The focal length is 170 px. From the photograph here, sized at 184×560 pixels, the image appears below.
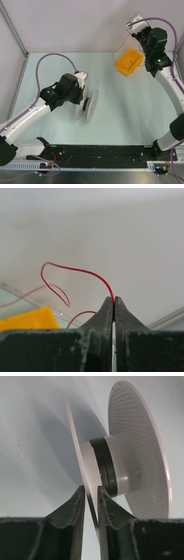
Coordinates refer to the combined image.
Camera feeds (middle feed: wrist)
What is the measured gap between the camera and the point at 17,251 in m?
0.490

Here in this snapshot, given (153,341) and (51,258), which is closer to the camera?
(153,341)

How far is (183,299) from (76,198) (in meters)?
0.440

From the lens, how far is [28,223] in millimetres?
429

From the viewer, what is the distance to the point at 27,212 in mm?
410

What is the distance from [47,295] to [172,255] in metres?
0.428

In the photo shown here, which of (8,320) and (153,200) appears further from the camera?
(8,320)

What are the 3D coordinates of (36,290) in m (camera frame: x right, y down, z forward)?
(-0.185, 0.037, 0.589)

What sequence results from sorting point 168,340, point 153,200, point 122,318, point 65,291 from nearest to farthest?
point 168,340 < point 122,318 < point 153,200 < point 65,291

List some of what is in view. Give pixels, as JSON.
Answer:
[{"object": "yellow tray", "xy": [15, 328]}]

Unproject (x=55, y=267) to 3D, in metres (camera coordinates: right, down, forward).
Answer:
(-0.106, -0.037, 0.508)

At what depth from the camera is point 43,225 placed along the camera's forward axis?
0.425 m

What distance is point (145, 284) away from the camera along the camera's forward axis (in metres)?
0.495

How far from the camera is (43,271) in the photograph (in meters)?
0.526

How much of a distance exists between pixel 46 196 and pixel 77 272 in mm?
214

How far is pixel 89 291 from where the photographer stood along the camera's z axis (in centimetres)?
55.3

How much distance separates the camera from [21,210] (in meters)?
0.411

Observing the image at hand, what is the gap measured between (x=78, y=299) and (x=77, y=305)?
3.2cm
